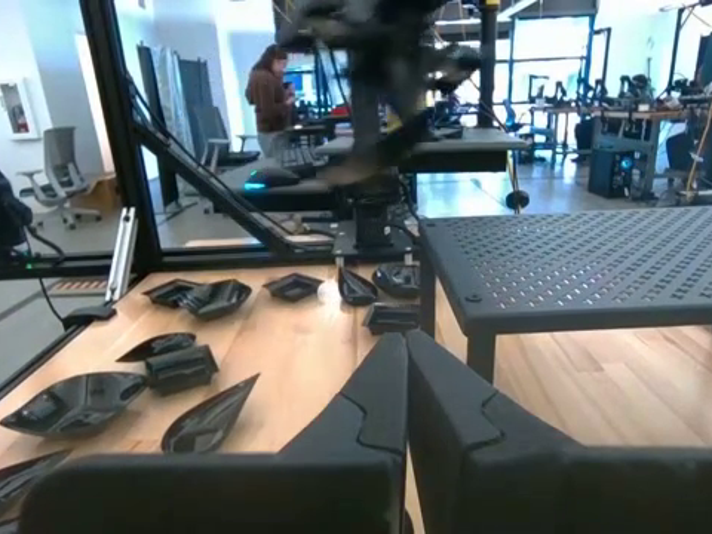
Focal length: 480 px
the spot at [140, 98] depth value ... 0.715 metres.
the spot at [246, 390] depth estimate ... 0.403 metres.
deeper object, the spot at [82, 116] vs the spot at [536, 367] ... The spot at [82, 116].
